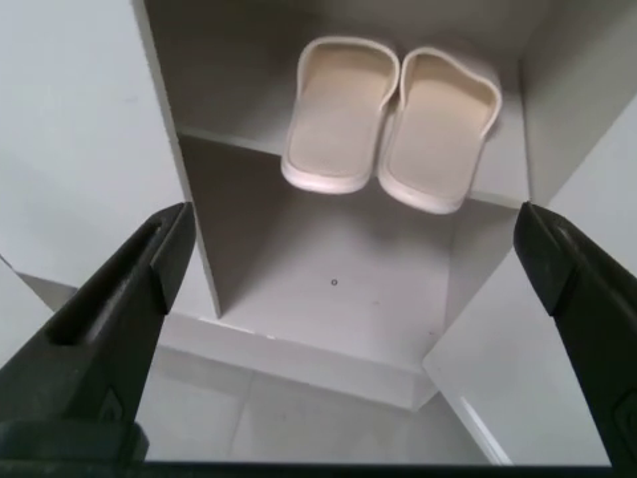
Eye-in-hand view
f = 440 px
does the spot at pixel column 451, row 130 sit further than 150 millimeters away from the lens Yes.
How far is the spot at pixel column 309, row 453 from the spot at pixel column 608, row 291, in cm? 56.6 centimeters
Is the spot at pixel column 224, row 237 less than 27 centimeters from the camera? No.
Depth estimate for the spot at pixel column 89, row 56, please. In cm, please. It's 25.6 centimeters away.
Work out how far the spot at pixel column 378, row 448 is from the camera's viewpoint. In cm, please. Roughly 58.3 centimeters.
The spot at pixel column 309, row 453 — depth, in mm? I'd say 578 millimeters.
